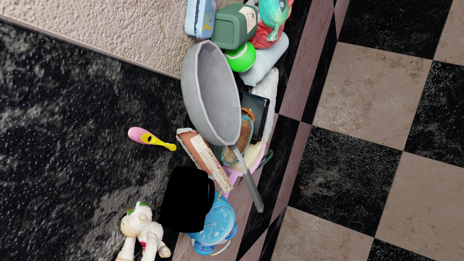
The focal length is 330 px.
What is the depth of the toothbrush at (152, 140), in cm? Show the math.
Opposite edges: (128, 130), (175, 149)
True size parallel to the image plane ≈ 7.9 cm
Size in pixels = √((175 − 128)² + (149 − 130)²) = 51 px
Distance from the camera = focal length × true size ÷ size in pixels = 330 × 7.9 ÷ 51 = 51.1 cm
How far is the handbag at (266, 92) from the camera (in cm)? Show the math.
Opposite edges: (273, 67), (263, 142)
True size parallel to the image plane ≈ 21.2 cm
Size in pixels = √((273 − 263)² + (142 − 67)²) = 76 px
Distance from the camera = focal length × true size ÷ size in pixels = 330 × 21.2 ÷ 76 = 92.1 cm
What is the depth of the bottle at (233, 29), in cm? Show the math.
Opposite edges: (213, 27), (257, 27)
True size parallel to the image plane ≈ 8.0 cm
Size in pixels = 257 − 213 = 44 px
Distance from the camera = focal length × true size ÷ size in pixels = 330 × 8.0 ÷ 44 = 60.0 cm
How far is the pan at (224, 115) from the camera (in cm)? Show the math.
Opposite edges: (216, 44), (257, 211)
True size parallel to the image plane ≈ 31.0 cm
Size in pixels = √((257 − 216)² + (211 − 44)²) = 172 px
Distance from the camera = focal length × true size ÷ size in pixels = 330 × 31.0 ÷ 172 = 59.5 cm
